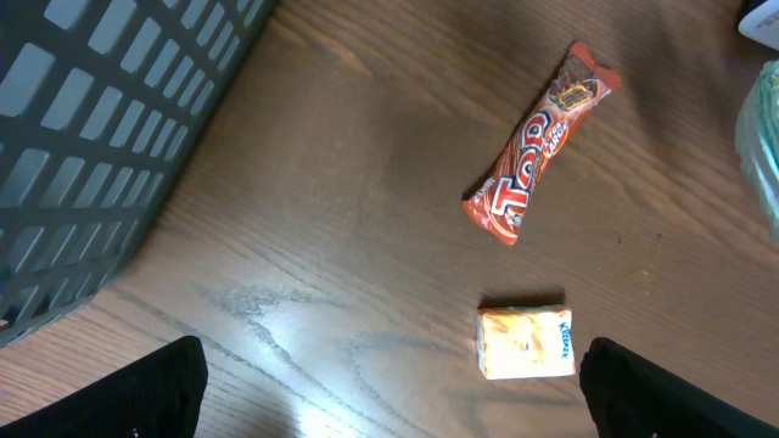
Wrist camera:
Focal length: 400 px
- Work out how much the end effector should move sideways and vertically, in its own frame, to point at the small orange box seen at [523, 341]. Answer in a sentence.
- Go 10.3cm right and 14.8cm down.
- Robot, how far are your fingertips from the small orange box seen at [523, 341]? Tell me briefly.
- 24.3cm away.
